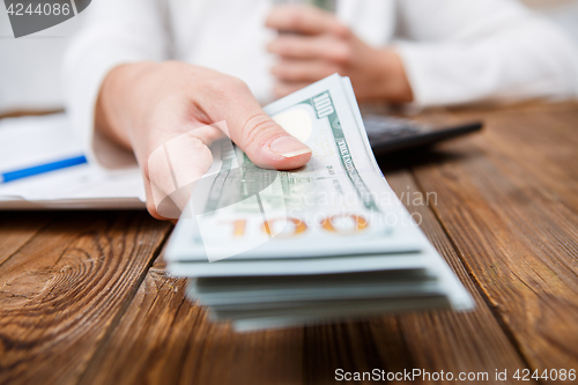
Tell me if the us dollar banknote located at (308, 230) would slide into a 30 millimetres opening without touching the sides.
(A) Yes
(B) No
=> B
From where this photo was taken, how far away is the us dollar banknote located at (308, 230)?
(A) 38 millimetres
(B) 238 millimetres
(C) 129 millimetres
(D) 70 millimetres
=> C
